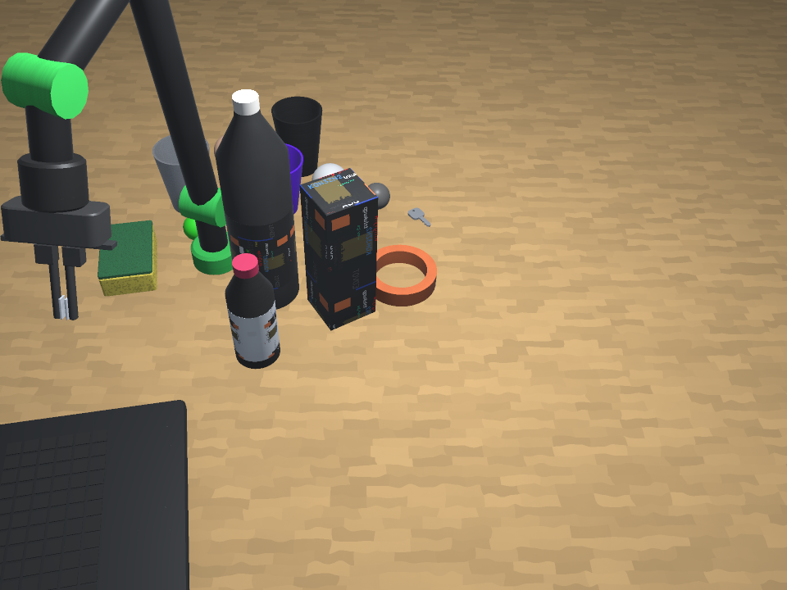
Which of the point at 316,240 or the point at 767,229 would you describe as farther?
the point at 767,229

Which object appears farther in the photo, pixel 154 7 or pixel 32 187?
pixel 154 7

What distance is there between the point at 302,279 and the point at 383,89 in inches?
21.45

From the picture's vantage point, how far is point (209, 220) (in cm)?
102.9

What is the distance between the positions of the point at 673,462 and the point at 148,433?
625 mm

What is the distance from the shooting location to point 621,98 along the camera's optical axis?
1.482 meters

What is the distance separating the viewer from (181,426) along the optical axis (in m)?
0.904

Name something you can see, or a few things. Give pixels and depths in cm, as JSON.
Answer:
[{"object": "bottle", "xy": [252, 314], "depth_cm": 91.0}]

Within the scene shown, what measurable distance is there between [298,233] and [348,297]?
0.211 m

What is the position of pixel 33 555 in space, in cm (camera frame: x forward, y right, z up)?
(78.5, -37.3, -27.1)

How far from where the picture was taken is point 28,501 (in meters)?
0.828

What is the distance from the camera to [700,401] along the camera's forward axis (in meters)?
0.970

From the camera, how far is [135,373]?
38.27 inches

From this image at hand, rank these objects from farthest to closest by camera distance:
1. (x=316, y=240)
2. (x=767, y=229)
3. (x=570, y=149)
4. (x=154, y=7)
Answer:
(x=570, y=149) > (x=767, y=229) > (x=316, y=240) > (x=154, y=7)

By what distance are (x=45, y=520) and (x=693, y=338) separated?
0.841 metres

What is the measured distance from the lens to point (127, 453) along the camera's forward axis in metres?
0.875

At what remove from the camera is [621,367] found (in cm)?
100.5

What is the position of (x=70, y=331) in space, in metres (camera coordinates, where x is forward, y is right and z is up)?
(1.018, -0.434, -0.049)
